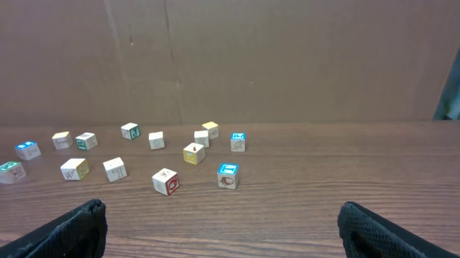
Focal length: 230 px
If the bee cube located at (74, 168) swapped spots with whatever lies at the centre of the frame, would the centre item head right or left?
Answer: Left
Suppose I flip the picture like a mirror. Where does the bee cube located at (74, 168) land relative to the wooden cube located at (165, 179): left or right?
Answer: Right
